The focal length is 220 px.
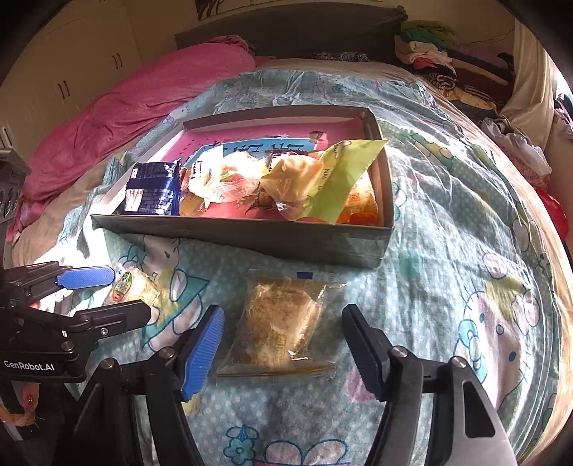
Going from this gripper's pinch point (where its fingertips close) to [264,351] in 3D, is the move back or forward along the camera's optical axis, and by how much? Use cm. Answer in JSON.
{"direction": "back", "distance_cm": 2.9}

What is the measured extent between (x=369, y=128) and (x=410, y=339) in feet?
0.761

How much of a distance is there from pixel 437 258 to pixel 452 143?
24.8cm

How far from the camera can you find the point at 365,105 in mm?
345

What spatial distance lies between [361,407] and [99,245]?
10.07 inches

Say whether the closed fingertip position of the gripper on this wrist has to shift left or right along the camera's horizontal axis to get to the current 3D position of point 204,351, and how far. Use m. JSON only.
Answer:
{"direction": "left", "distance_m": 0.036}

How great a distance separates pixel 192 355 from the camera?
7.4 cm

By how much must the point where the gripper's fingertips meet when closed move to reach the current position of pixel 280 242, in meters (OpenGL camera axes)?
(-0.003, 0.042, -0.009)

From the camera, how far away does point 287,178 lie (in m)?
0.134

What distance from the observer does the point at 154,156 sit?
10.40 inches

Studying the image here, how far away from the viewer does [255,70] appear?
0.892m

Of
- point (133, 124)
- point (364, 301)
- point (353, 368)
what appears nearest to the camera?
point (353, 368)

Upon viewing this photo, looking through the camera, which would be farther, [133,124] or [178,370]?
[133,124]

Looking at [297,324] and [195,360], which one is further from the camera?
[297,324]

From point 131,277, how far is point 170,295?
33mm

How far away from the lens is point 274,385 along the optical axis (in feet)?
0.354

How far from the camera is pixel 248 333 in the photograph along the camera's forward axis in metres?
0.108

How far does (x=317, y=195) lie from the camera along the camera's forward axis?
0.369ft

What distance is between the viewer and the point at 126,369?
0.201 ft

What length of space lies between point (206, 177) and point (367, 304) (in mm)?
164

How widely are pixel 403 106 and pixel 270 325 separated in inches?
20.22

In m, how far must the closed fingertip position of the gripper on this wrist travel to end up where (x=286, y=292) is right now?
0.018

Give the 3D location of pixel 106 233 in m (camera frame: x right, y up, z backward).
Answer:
(-0.186, 0.018, -0.175)

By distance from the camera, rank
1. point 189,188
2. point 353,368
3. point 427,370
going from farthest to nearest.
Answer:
point 189,188 → point 353,368 → point 427,370

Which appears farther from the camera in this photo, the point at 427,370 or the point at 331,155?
the point at 331,155

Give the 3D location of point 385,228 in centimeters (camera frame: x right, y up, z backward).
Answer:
(5.4, 1.2, -10.9)

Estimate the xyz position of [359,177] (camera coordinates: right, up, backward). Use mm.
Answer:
(39, 38, -103)
